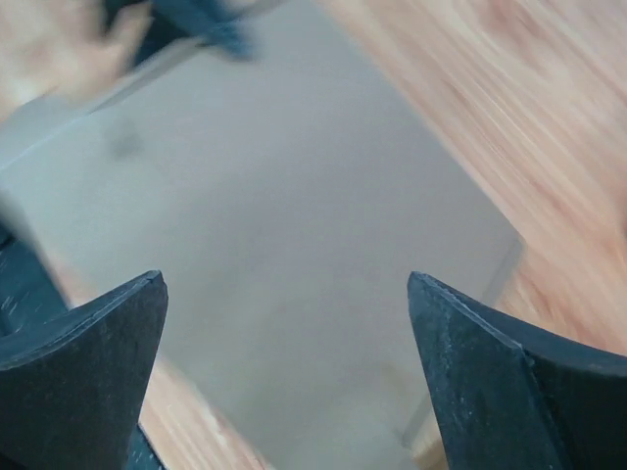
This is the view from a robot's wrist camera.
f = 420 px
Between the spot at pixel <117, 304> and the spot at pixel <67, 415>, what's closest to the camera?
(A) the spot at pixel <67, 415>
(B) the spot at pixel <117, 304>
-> A
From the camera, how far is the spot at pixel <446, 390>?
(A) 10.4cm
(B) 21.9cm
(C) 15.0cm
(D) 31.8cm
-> A
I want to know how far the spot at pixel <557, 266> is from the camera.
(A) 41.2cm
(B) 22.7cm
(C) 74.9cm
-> A
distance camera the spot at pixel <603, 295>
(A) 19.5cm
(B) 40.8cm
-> B
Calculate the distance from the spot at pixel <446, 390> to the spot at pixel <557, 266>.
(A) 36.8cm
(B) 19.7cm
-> A
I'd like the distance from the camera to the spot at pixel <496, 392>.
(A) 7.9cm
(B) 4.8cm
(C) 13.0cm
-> A
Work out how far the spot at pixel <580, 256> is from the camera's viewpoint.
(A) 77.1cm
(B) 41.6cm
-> B
